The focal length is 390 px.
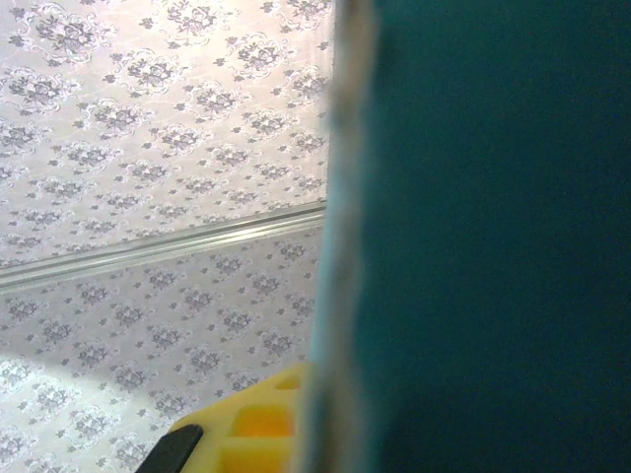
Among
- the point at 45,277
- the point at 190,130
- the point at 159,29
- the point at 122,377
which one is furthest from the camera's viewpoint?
the point at 45,277

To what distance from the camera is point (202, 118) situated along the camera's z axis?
0.535m

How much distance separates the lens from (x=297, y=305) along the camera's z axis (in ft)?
2.369

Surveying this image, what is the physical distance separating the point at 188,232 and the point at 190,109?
302mm

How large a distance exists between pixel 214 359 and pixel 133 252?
0.877 ft

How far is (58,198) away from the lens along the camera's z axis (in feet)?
1.967

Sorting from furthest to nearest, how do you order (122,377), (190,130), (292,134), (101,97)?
(122,377)
(292,134)
(190,130)
(101,97)

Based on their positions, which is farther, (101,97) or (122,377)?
(122,377)

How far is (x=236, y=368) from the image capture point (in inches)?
26.33

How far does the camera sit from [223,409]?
0.070 metres

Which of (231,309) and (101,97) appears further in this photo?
(231,309)

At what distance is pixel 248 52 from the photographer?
46.4 centimetres

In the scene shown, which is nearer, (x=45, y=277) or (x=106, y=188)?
(x=106, y=188)

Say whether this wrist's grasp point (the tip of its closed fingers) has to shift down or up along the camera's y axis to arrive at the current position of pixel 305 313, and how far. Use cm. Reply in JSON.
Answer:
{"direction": "down", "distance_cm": 10.7}

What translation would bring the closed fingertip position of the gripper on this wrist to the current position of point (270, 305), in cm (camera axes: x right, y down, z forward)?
(-8.8, 9.4, 62.9)

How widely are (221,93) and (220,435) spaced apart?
0.508 m

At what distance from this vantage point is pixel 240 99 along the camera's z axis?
1.707 feet

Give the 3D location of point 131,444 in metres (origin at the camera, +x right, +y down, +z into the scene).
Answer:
(-0.297, 0.334, 0.612)

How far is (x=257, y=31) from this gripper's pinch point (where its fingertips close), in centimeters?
45.0

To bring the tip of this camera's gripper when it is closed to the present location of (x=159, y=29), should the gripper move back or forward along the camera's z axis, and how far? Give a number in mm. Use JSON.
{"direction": "forward", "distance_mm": 322}

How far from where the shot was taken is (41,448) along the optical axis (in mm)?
610

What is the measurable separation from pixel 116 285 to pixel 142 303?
6.8cm

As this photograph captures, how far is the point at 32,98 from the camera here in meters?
0.447

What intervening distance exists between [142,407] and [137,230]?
0.313 m

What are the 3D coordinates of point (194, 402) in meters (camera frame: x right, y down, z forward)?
(-0.205, 0.278, 0.642)

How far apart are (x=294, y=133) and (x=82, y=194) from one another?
1.144ft

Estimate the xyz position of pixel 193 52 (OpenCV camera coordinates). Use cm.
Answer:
(-14.4, -21.6, 44.8)
